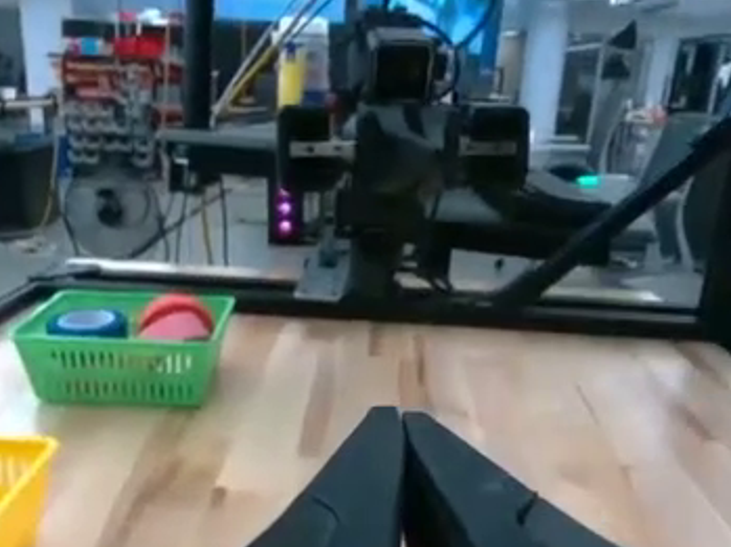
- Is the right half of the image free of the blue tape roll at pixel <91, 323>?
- Yes
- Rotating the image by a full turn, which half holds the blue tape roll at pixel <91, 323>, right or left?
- Left
